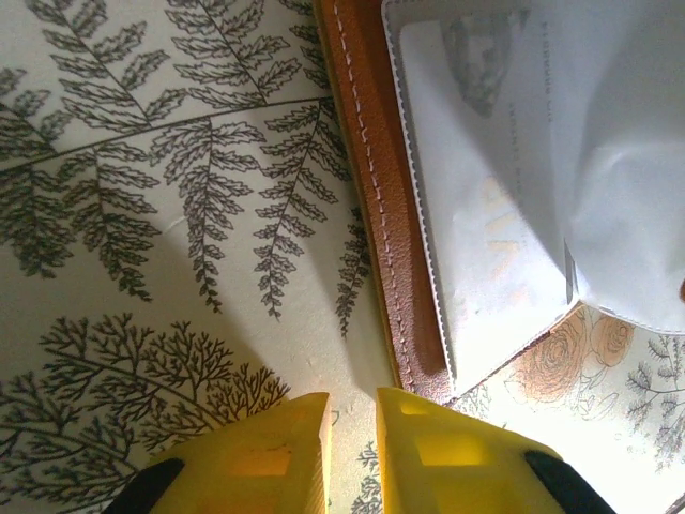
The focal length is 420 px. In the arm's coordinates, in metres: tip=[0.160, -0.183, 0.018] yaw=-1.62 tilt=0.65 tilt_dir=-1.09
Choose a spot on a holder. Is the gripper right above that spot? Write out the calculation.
Holder: at (391, 214)
Where the gripper would land: (339, 399)
Gap right in the image: about 0.009 m
Gap up in the image: about 0.043 m
Image right, in the arm's axes = (cos(yaw), sin(yaw)) = (cos(-1.62), sin(-1.62)) = (-0.049, -0.999)
Image up, in the arm's axes = (-sin(yaw), cos(yaw)) = (0.999, -0.049)
Move = gap right * image right + gap up * image up = 0.009 * (-0.049, -0.999) + 0.043 * (0.999, -0.049) = (0.043, -0.011) m
Target = tip + move = (0.160, -0.183) + (0.043, -0.011) = (0.203, -0.194) m
Distance to move = sqrt(0.043^2 + (-0.011)^2) = 0.044 m
Lined up (within 0.02 m)? 0.044 >= 0.02, so no
